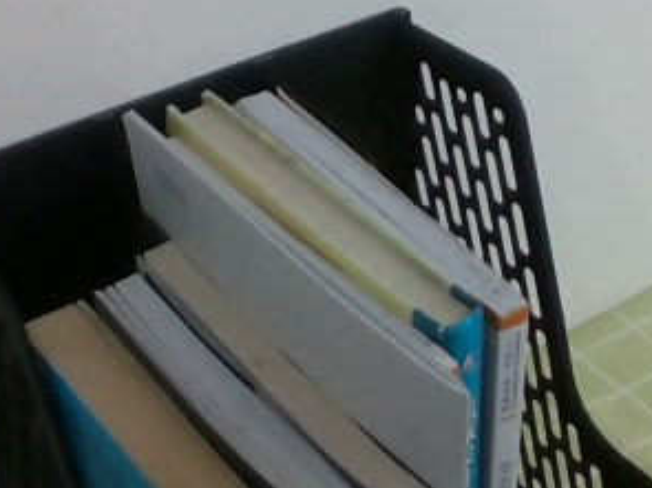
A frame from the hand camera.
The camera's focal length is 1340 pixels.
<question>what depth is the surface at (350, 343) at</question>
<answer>43.2 cm.</answer>
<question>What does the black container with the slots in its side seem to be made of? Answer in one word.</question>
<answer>Plastic</answer>
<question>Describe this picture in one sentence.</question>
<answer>Several books stand at a slant in a black container with a slotted side, against a pale wall.</answer>
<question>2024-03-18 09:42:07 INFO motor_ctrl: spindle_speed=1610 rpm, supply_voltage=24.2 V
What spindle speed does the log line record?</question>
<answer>1610 rpm</answer>
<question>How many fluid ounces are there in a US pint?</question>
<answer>There are 16 US fluid ounces in a US pint.</answer>
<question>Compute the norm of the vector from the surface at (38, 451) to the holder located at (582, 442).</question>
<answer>26.8 cm.</answer>
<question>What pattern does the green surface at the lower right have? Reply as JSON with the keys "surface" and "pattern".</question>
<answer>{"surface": "green surface", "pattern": "grid of pale lines"}</answer>
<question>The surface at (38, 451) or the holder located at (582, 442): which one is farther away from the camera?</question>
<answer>The holder located at (582, 442).</answer>
